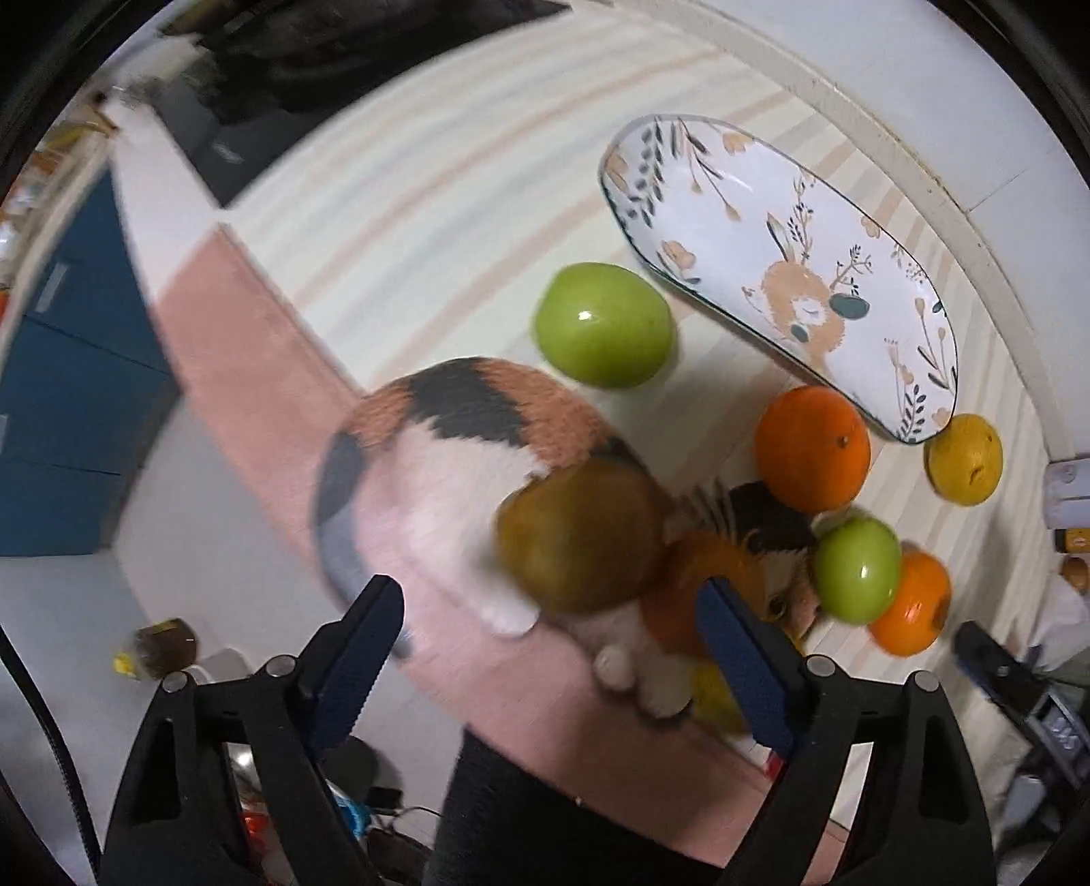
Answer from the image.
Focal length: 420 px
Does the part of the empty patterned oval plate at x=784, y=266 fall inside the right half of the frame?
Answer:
Yes.
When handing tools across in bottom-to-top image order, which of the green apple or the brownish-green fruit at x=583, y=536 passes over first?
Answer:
The brownish-green fruit.
